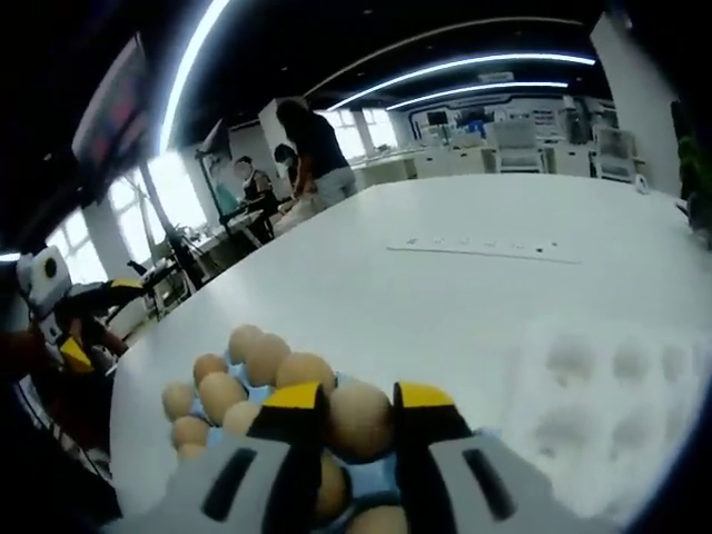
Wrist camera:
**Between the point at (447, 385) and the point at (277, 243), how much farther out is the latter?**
492 millimetres.

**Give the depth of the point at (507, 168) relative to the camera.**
1722 millimetres.

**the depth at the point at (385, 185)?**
938 millimetres.

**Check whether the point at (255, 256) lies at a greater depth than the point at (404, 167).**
No.

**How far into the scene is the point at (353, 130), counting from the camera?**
5247 millimetres.

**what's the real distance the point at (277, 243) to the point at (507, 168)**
2178 millimetres.

